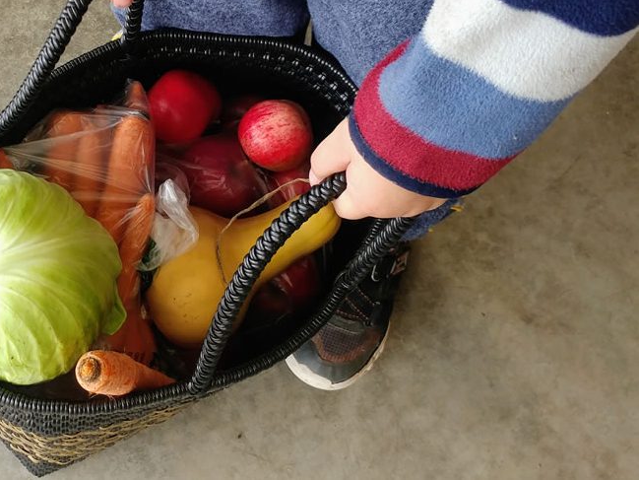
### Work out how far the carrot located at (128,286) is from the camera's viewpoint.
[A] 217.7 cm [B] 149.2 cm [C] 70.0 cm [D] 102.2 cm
D

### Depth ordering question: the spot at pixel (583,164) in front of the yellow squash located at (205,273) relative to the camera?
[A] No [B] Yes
A

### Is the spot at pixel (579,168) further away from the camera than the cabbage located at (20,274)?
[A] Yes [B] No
A

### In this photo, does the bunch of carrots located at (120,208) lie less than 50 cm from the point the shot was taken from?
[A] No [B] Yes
A

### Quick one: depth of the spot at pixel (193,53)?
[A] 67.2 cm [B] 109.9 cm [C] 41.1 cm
B

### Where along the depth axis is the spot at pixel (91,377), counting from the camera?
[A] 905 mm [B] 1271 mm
A

